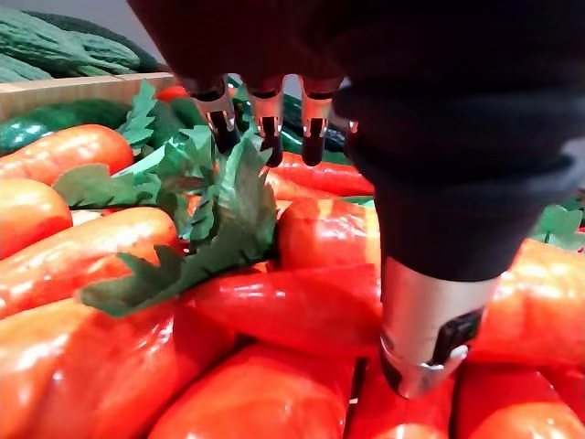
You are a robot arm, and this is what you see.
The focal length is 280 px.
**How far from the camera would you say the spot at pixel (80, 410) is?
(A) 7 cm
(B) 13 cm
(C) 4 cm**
(A) 7 cm

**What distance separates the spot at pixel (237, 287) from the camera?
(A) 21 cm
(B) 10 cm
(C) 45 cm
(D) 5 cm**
(B) 10 cm

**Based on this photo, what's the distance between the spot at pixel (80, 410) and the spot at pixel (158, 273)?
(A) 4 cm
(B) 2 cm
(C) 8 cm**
(A) 4 cm

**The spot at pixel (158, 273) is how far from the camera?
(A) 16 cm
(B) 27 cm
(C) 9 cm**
(C) 9 cm

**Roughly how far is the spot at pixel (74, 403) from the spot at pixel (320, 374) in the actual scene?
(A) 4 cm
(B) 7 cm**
(B) 7 cm

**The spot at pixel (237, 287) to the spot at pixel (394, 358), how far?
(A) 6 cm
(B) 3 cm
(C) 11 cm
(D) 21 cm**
(A) 6 cm

